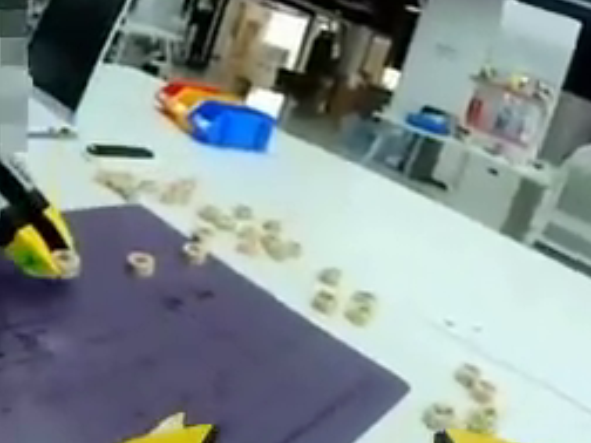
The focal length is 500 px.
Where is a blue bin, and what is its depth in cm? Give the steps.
Pixel: (216, 123)
Opposite edges: (188, 119), (274, 131)
Size in pixels = sqrt((274 - 188)**2 + (131 - 119)**2) = 87 px
Actual size ~ 19.0 cm
Depth = focal length * actual size / size in pixels = 500 * 19.0 / 87 = 109.2 cm
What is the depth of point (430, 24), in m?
5.149
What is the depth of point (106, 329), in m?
0.347
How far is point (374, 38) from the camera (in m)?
5.264
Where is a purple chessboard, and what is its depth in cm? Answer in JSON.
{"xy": [15, 376], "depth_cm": 26.0}
